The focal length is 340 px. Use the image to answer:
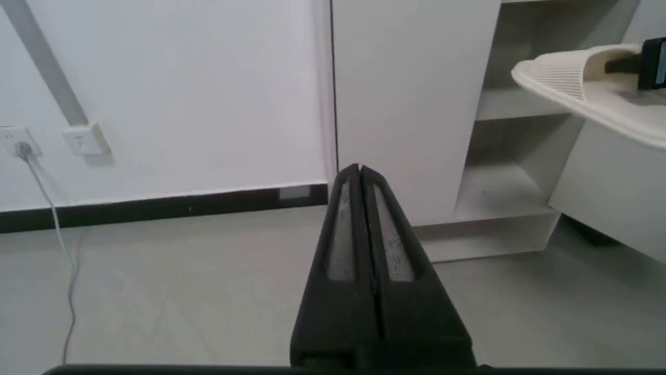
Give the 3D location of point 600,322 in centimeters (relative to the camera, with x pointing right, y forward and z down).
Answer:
(47.1, 57.7, 22.8)

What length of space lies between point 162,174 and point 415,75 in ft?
1.812

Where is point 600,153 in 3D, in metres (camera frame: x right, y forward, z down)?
(0.407, 0.500, -0.056)

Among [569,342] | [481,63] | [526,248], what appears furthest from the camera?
[526,248]

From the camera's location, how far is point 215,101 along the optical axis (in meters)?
0.641

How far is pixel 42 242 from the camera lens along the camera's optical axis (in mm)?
730

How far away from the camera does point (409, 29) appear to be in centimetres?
39.6

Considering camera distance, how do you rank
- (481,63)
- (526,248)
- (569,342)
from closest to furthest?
(481,63), (569,342), (526,248)

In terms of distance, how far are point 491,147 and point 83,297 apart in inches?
34.42

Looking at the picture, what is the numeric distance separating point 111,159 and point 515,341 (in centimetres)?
82.1

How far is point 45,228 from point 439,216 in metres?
0.839

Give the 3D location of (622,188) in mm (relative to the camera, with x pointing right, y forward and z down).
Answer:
(435, 494, -4)

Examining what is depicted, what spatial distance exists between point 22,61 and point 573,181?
942mm

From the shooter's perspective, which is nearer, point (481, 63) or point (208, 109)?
point (481, 63)

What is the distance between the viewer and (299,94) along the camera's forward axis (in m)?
0.649

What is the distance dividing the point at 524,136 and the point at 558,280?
0.930ft

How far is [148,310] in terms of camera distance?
61.1 cm

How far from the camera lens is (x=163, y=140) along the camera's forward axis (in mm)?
672

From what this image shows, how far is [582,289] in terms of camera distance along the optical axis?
0.625m

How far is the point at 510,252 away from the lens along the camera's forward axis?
68.6 cm

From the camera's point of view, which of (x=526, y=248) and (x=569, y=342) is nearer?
(x=569, y=342)

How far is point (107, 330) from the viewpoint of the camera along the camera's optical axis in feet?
1.923
